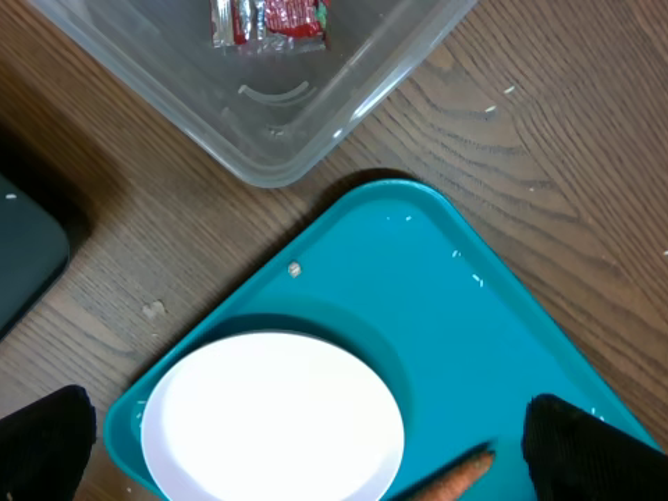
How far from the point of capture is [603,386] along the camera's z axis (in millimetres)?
341

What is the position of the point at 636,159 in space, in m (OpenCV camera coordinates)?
(0.193, -0.058, 0.297)

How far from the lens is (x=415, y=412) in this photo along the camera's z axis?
0.344 metres

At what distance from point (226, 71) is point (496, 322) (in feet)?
0.798

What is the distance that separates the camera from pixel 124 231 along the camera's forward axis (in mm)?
285

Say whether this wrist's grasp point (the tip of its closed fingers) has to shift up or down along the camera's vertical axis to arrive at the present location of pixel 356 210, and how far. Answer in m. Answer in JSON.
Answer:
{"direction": "up", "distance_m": 0.059}

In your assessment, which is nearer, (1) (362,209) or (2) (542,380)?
(1) (362,209)

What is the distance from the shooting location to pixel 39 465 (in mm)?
75

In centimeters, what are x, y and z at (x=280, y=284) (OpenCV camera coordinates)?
(-3.6, 2.3, 30.2)

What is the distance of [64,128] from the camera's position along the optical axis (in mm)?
262

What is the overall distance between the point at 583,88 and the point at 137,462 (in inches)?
15.83

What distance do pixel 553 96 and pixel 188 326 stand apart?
278 millimetres

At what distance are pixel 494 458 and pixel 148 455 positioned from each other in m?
0.261

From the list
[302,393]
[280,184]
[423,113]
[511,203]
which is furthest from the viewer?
[302,393]

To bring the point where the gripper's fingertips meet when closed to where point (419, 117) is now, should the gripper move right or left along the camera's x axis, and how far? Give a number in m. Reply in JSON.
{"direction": "right", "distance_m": 0.058}

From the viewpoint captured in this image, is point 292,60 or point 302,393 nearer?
point 292,60

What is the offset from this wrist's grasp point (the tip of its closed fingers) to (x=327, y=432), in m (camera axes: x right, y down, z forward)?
(0.001, 0.101, 0.240)

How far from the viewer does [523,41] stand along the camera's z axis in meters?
0.268

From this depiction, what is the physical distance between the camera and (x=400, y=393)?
0.338 m

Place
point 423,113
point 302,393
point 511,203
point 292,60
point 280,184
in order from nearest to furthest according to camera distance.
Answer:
point 280,184, point 292,60, point 423,113, point 511,203, point 302,393

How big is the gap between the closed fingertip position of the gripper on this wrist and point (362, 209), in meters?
0.206

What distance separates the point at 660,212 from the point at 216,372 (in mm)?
320

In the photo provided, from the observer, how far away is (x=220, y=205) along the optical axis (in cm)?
28.5

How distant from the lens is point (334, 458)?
0.343 metres

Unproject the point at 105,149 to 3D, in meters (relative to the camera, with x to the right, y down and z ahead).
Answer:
(-0.140, -0.062, 0.268)

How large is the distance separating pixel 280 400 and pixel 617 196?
10.50 inches
